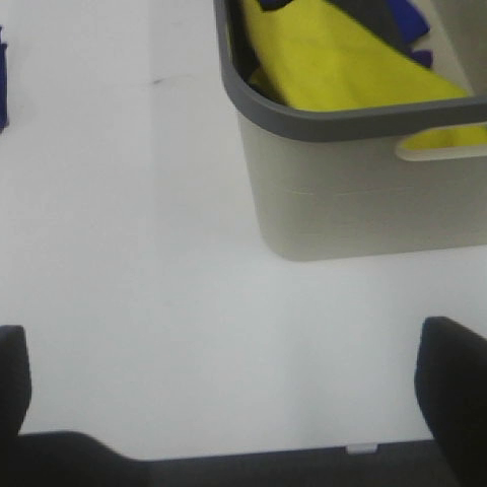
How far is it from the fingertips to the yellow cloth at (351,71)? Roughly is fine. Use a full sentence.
The yellow cloth at (351,71) is located 0.35 m from the end effector's fingertips.
